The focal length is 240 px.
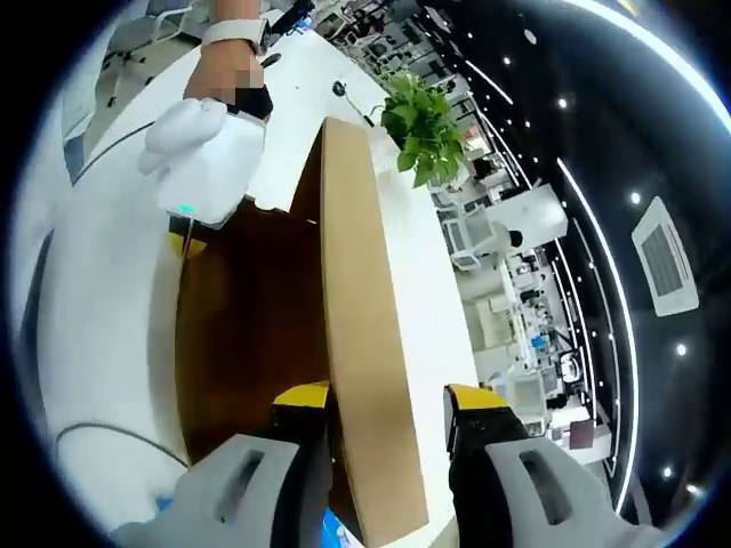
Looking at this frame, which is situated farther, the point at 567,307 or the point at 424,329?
the point at 567,307

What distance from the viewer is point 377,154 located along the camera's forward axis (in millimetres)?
655

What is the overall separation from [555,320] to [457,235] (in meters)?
3.998

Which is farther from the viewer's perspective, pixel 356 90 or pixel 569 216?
pixel 569 216

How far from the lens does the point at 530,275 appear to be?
15.955 ft

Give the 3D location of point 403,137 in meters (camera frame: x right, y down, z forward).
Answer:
(0.060, -0.380, 0.570)

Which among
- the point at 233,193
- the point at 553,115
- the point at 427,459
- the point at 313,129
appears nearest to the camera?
the point at 233,193

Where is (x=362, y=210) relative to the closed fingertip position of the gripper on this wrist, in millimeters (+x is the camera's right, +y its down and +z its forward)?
(-22, -95, 10)

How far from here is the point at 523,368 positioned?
239.9cm

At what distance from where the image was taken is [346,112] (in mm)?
734

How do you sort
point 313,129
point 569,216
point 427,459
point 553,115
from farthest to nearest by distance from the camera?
point 569,216 > point 553,115 > point 313,129 > point 427,459

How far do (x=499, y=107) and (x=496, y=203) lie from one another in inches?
107.07

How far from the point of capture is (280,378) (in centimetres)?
27.9

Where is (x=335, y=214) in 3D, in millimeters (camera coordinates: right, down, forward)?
(-26, -36, 129)

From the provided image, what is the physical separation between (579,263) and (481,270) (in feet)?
11.339

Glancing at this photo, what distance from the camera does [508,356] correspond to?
2477 mm

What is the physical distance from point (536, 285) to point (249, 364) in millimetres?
5894

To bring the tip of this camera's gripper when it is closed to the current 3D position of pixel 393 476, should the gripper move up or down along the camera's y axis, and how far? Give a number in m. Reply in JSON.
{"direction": "down", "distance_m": 0.030}

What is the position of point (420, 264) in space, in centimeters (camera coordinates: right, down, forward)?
(12.7, -4.4, 77.1)

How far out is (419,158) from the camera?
2.020ft

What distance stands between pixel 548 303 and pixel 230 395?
6.116 m

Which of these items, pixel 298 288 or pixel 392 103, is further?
pixel 392 103

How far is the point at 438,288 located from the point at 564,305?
5497mm

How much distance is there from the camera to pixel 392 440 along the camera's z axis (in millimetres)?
86

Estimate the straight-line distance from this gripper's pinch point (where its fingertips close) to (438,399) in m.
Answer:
0.554

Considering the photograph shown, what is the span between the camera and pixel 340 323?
0.105m

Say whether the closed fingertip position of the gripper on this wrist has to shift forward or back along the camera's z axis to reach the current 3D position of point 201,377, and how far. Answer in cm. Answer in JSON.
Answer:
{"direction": "forward", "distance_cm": 7.1}
